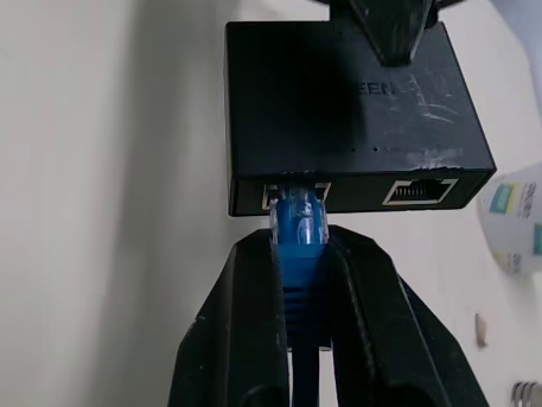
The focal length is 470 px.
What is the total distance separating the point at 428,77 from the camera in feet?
0.396

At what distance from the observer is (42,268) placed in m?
0.138

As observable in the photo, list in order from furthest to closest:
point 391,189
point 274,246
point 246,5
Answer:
point 246,5 → point 391,189 → point 274,246

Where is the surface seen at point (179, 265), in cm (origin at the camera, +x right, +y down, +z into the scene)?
(-3.5, 2.3, 17.7)

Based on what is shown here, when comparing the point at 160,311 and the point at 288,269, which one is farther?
the point at 160,311

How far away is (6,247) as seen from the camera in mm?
133

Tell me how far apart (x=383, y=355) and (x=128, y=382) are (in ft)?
0.360

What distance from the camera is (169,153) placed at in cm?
19.1

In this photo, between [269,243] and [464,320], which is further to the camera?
[464,320]

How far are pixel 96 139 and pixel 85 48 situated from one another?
0.039 m

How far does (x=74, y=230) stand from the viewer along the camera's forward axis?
0.493 ft

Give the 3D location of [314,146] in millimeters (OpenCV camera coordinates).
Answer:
(10, -13, 107)

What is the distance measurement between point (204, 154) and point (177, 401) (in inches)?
6.05

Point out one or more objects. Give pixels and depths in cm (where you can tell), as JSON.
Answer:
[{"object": "small black box", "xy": [351, 113], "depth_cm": 11.3}, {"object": "blue Ethernet cable", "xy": [300, 227]}]

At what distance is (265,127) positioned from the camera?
0.108 metres

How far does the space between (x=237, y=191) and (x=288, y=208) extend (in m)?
0.013

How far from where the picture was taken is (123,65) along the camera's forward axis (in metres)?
0.190

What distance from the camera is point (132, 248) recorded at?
164mm
